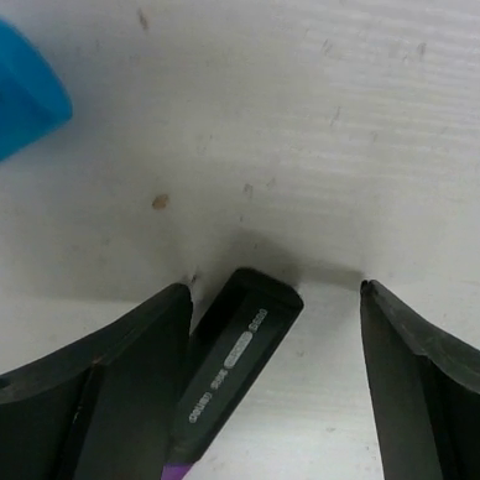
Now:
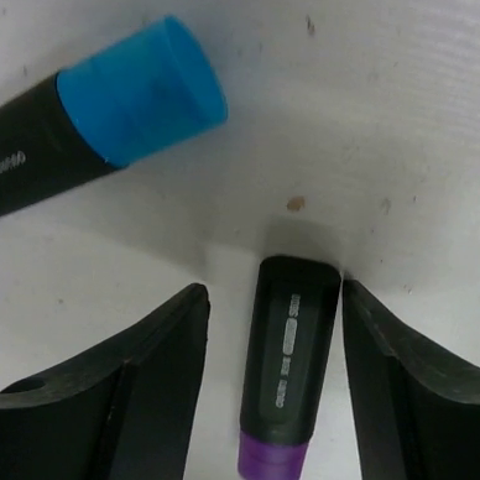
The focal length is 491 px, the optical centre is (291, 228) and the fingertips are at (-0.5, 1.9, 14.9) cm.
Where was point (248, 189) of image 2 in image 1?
[109, 194]
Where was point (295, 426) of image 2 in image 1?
[197, 443]
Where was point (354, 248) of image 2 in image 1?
[228, 238]
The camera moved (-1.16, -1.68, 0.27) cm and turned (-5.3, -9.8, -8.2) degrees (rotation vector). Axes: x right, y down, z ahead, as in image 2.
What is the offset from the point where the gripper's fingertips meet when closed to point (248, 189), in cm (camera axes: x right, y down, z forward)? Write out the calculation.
In image 1: (109, 194)
Lens distortion: small
Corrected for the turn = (109, 194) rotated by (5.3, 9.8, 8.2) degrees = (207, 132)
Shift in y = 132 - 189 = -57 px
Pixels from centre = 132 - 228 = -96 px
Depth = (focal length * move down - pixels from centre * move ahead) / shift = (491 * (-1.68) - (-96) * 0.27) / (-57) = (-824.88 - (-25.92)) / (-57) = -798.96 / (-57) = 14.0 cm
Right of the camera = (x - centre x) * depth / focal length = (248 - 291) * 14.0 / 491 = -1.2 cm
Down from the camera = (y - centre y) * depth / focal length = (189 - 228) * 14.0 / 491 = -1.1 cm
From the fingertips = (right, down, depth) - fingertips = (-1.2, -1.1, 14.0) - (-0.5, 1.9, 14.9) = (-0.7, -3.0, -0.9) cm
Would the fingertips close on that exact spot? no
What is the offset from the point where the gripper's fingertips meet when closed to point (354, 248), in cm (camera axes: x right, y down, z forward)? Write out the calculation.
In image 1: (228, 238)
Lens distortion: small
Corrected for the turn = (228, 238) rotated by (5.3, 9.8, 8.2) degrees = (315, 190)
Shift in y = 190 - 248 = -58 px
Pixels from centre = 190 - 228 = -38 px
Depth = (focal length * move down - pixels from centre * move ahead) / shift = (491 * (-1.68) - (-38) * 0.27) / (-58) = (-824.88 - (-10.26)) / (-58) = -814.62 / (-58) = 14.0 cm
Right of the camera = (x - centre x) * depth / focal length = (354 - 291) * 14.0 / 491 = 1.8 cm
Down from the camera = (y - centre y) * depth / focal length = (248 - 228) * 14.0 / 491 = 0.6 cm
From the fingertips = (right, down, depth) - fingertips = (1.8, 0.6, 14.0) - (-0.5, 1.9, 14.9) = (2.3, -1.3, -0.9) cm
Would the fingertips close on that exact spot? maybe
